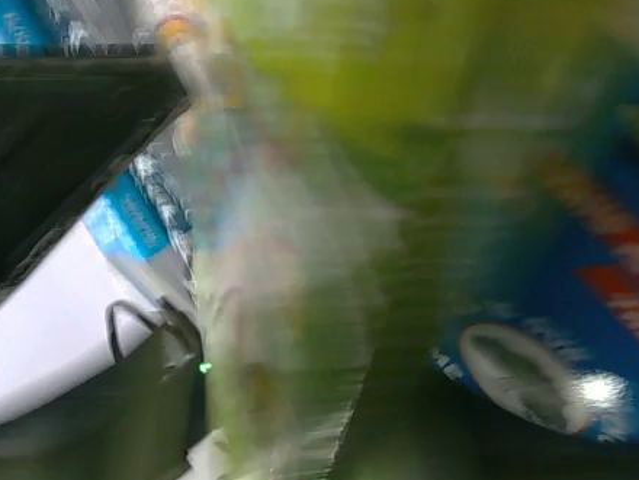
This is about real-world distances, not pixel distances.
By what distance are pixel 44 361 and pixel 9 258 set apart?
666 mm

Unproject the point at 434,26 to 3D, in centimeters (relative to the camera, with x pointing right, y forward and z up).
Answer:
(1.5, 7.7, 2.8)

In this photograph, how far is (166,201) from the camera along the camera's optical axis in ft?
1.096

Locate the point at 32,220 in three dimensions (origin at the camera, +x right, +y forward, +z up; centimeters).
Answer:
(-7.2, 13.8, 0.5)

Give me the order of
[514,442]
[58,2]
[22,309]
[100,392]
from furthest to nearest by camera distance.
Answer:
1. [22,309]
2. [58,2]
3. [100,392]
4. [514,442]

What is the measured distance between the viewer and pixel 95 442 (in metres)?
0.068

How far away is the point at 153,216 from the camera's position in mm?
372

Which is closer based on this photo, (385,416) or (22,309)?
(385,416)

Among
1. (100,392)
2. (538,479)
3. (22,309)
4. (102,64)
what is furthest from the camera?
(22,309)

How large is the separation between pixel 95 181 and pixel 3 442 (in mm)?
88

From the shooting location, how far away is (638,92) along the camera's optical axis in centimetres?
8.6

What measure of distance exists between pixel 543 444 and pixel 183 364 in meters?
0.087

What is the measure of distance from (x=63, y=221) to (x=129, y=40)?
122 millimetres

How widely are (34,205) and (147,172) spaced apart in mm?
196

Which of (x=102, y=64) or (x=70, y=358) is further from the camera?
(x=70, y=358)

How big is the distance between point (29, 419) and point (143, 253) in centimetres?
31.2

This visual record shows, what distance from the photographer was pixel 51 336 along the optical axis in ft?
2.334

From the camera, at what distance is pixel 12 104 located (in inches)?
5.07

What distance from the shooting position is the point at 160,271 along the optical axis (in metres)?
0.470

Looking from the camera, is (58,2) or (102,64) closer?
(102,64)

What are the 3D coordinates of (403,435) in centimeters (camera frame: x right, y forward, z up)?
(1.3, 8.7, -3.0)

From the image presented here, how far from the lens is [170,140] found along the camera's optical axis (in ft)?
0.865

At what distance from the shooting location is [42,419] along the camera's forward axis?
0.077m
